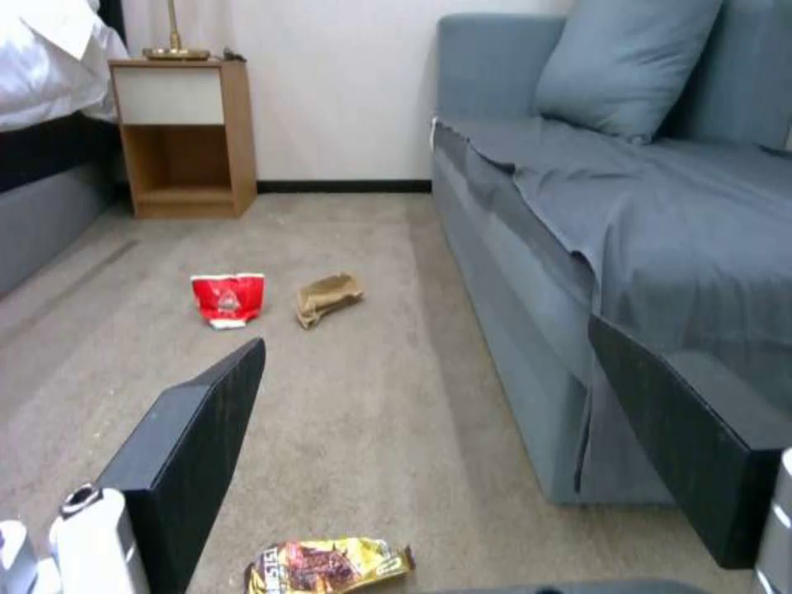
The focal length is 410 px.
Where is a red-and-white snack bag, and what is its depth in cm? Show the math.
Pixel: (229, 299)
Opposite edges: (196, 302), (264, 299)
Size in pixels = √((264 − 196)² + (302 − 299)²) = 68 px
Actual size ≈ 15.6 cm
Distance from the camera = focal length × actual size ÷ size in pixels = 410 × 15.6 ÷ 68 = 94.1 cm
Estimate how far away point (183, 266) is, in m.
1.234
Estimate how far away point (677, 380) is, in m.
0.092
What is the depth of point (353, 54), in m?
1.744
